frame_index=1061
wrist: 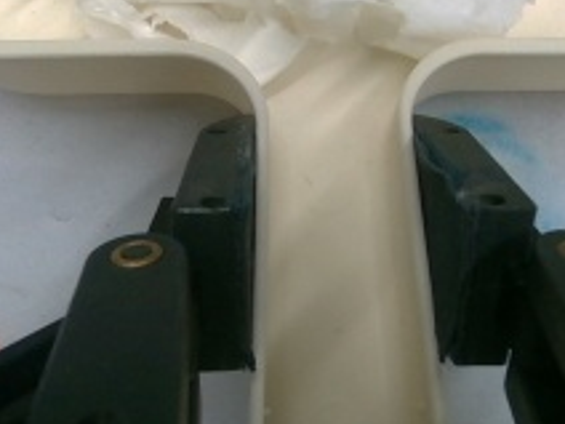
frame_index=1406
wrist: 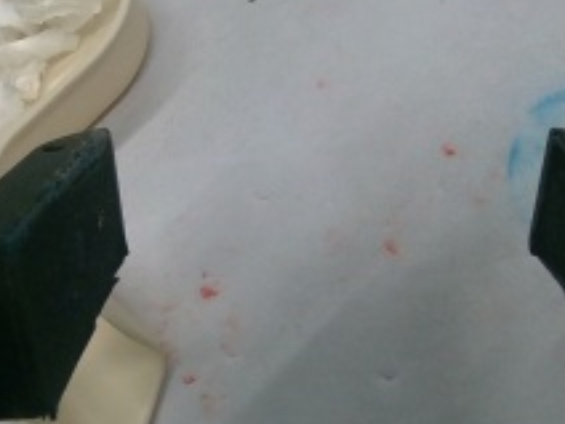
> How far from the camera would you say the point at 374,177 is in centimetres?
approximately 14.6 centimeters
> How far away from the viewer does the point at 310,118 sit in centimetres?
approximately 15.9 centimeters
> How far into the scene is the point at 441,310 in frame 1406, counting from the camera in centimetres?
approximately 12.8 centimeters
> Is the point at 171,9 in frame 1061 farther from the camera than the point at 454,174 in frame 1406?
no
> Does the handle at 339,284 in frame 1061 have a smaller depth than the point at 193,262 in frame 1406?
yes
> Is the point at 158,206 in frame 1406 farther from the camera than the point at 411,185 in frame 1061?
yes
